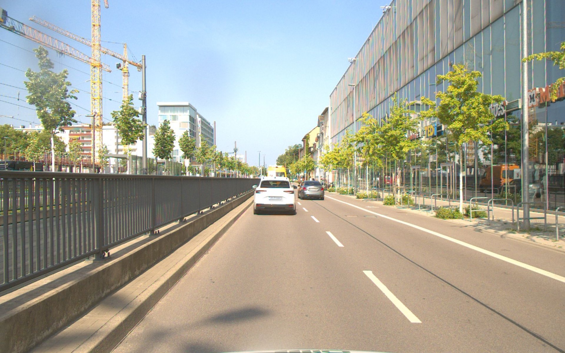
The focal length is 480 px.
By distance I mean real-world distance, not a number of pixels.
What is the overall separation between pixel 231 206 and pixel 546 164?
13250mm

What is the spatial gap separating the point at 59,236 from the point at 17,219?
81 cm

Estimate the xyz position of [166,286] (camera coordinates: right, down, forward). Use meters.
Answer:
(-1.58, 1.42, 6.25)

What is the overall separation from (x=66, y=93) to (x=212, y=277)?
1454cm

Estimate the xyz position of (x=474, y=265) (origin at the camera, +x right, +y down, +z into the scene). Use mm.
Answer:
(3467, 1618, 8812)

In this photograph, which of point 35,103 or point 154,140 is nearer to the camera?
point 35,103

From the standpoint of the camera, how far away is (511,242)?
482 inches

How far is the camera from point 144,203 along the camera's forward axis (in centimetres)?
757

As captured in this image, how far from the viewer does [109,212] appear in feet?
19.7

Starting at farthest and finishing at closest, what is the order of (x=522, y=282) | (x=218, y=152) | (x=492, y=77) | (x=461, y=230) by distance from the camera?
(x=218, y=152)
(x=492, y=77)
(x=461, y=230)
(x=522, y=282)

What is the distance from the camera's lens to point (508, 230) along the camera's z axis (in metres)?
14.6

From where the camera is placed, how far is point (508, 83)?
75.9 ft

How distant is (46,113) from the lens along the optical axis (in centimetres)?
1850

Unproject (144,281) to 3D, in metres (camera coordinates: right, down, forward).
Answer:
(-1.90, 1.37, 6.35)

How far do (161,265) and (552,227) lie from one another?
1284 centimetres

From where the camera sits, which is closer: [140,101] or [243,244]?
[243,244]

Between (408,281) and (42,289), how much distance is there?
5185 millimetres

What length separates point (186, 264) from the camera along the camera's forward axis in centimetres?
770

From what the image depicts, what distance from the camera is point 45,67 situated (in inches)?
766

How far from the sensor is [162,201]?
346 inches

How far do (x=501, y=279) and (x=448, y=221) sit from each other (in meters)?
10.9

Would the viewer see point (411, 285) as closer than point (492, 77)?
Yes

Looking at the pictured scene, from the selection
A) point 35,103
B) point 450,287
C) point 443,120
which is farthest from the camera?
point 443,120
